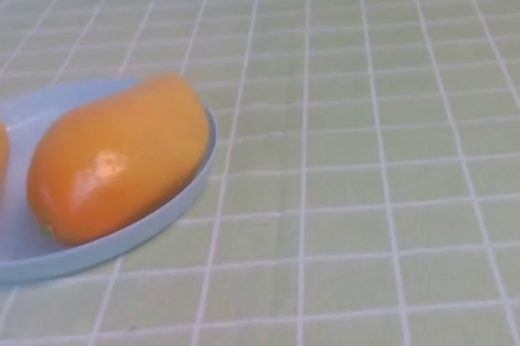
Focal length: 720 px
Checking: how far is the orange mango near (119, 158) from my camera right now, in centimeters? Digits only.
38.2
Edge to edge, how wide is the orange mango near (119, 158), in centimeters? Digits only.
7.1
